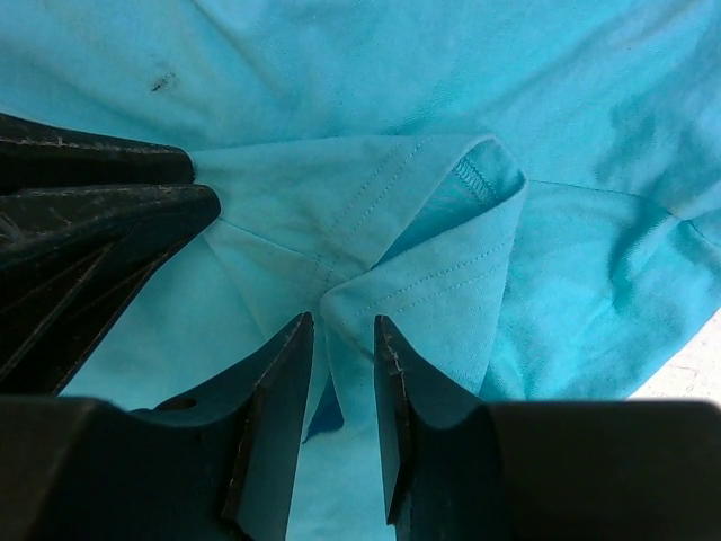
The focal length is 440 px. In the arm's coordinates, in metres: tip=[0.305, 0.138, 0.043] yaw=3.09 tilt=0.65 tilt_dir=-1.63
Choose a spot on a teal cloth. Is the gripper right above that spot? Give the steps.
Teal cloth: at (487, 174)
Spot straight below the gripper: (343, 316)
Offset right in the image ≈ 0.050 m
Offset up in the image ≈ 0.051 m
Image right, in the arm's axes = (cos(yaw), sin(yaw)) = (cos(3.09), sin(3.09)) = (-0.999, 0.052)
Image up, in the arm's axes = (-sin(yaw), cos(yaw)) = (-0.052, -0.999)
Move = offset right × image right + offset up × image up = 0.050 × (-0.999, 0.052) + 0.051 × (-0.052, -0.999) = (-0.053, -0.048) m
New position = tip + move = (0.305, 0.138) + (-0.053, -0.048) = (0.252, 0.090) m
Distance to move = √((-0.053)² + (-0.048)²) = 0.072 m
Lined up (within 0.02 m)? 0.072 ≥ 0.02, so no
